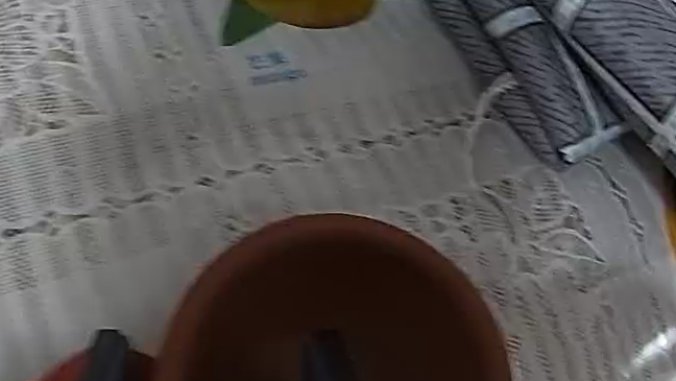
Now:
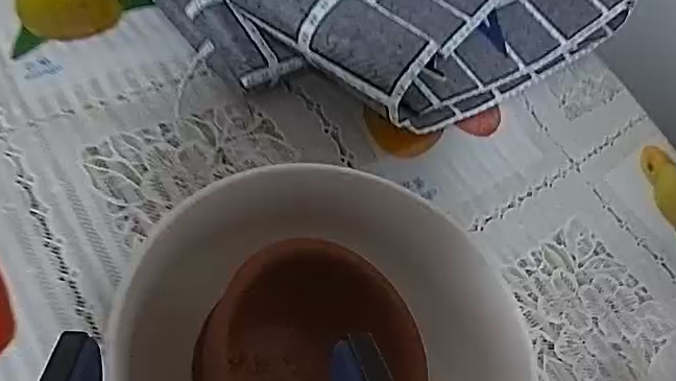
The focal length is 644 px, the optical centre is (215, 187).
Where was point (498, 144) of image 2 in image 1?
out of view
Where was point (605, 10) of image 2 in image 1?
out of view
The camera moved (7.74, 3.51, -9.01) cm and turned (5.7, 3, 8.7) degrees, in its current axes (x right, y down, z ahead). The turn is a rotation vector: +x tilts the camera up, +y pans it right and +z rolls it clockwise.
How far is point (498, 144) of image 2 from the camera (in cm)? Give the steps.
In image 1: out of view, so can't triangulate
Depth ≈ 29.0 cm
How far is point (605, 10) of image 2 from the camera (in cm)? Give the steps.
In image 1: out of view, so can't triangulate
Depth ≈ 31.1 cm
